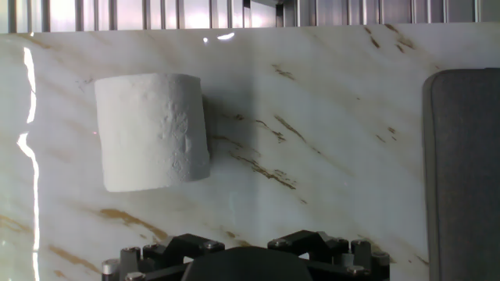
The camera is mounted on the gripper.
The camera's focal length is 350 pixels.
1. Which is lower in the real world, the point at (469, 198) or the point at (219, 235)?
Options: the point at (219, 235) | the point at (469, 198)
the point at (219, 235)
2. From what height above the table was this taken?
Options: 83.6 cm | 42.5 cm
42.5 cm
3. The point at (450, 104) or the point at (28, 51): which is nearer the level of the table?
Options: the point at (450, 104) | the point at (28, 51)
the point at (28, 51)
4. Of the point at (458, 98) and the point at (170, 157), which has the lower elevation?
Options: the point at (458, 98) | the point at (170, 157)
the point at (458, 98)
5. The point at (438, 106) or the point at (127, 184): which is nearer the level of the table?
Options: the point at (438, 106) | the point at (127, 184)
the point at (438, 106)
